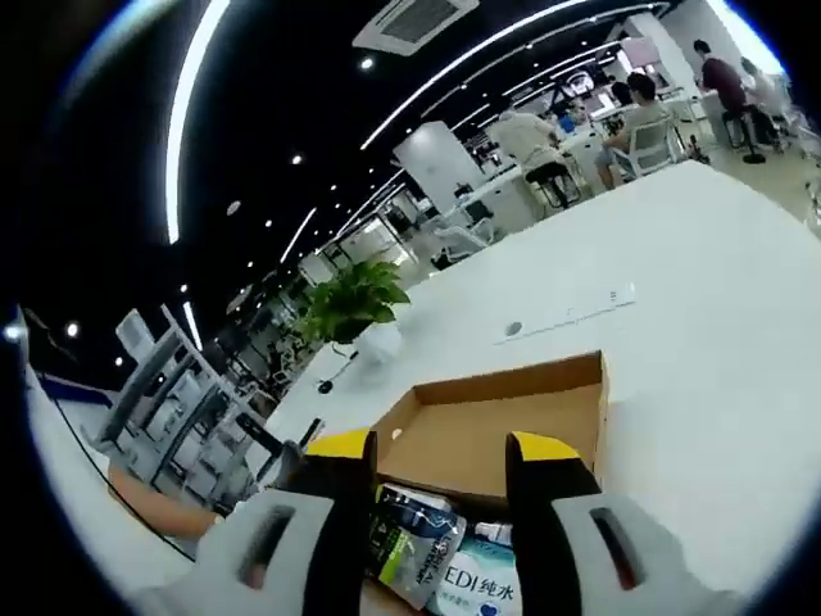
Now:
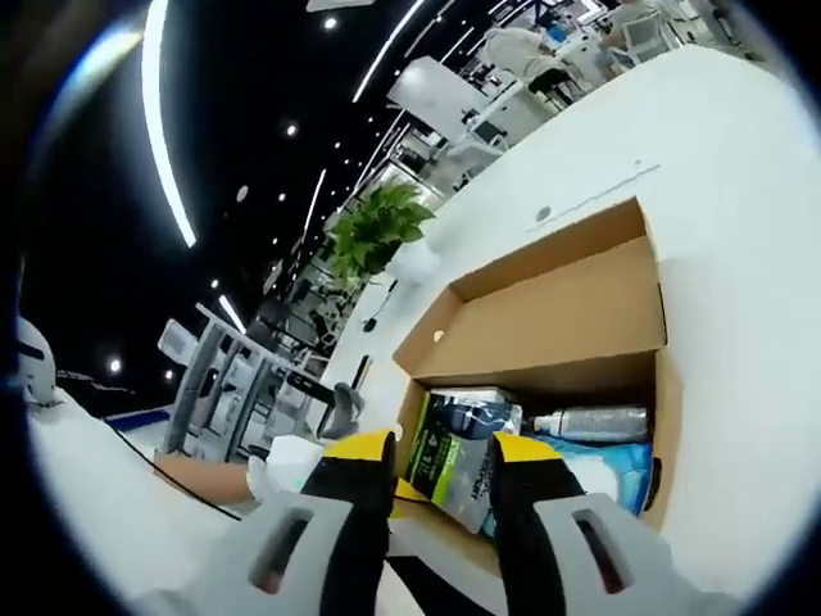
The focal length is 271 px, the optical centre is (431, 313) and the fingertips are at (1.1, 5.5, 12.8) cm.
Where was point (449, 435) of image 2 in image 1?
[399, 528]
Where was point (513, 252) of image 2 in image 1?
[479, 375]
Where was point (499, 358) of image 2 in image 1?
[450, 476]
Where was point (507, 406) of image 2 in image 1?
[453, 515]
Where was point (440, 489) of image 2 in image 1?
[388, 570]
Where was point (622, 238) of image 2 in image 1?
[581, 382]
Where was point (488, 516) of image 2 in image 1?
[430, 597]
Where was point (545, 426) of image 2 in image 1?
[485, 532]
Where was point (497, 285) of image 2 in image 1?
[458, 398]
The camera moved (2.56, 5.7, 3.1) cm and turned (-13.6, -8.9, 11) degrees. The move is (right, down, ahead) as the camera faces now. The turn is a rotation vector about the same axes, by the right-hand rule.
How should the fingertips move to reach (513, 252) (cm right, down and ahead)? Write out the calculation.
Same point in image 1: (479, 375)
Lens distortion: too large to triangulate
Depth ≈ 31.5 cm
Right of the camera ≈ 10.0 cm
Down from the camera ≈ -7.5 cm
Offset = (right, down, depth) - fingertips = (10.0, -7.5, 31.5) - (1.1, 5.5, 12.8) = (8.9, -13.0, 18.7) cm
Between the fingers? no
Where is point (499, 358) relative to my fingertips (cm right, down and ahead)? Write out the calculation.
Same point in image 1: (450, 476)
Lens distortion: too large to triangulate
Depth ≈ 23.6 cm
Right of the camera ≈ 6.1 cm
Down from the camera ≈ 4.1 cm
Offset = (right, down, depth) - fingertips = (6.1, 4.1, 23.6) - (1.1, 5.5, 12.8) = (5.0, -1.4, 10.8) cm
Between the fingers? no
